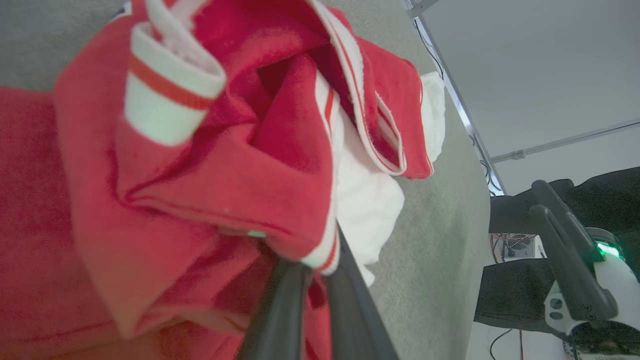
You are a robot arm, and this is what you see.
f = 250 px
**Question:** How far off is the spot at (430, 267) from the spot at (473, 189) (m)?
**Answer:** 0.214 m

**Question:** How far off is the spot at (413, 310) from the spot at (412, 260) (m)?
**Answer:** 0.041 m

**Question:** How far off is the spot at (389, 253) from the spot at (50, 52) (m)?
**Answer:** 0.231 m

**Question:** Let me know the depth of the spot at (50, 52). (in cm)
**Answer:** 9.7 cm

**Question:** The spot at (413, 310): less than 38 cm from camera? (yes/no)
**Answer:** yes

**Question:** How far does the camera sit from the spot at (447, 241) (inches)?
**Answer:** 11.2 in

